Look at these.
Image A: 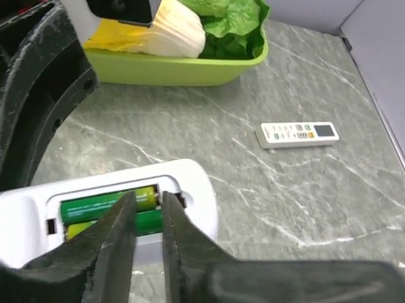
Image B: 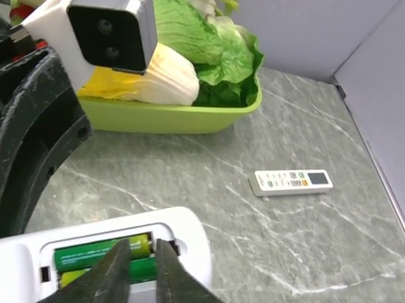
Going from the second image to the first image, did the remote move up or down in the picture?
Up.

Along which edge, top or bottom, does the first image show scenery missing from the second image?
Bottom.

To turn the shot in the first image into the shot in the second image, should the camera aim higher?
Yes.

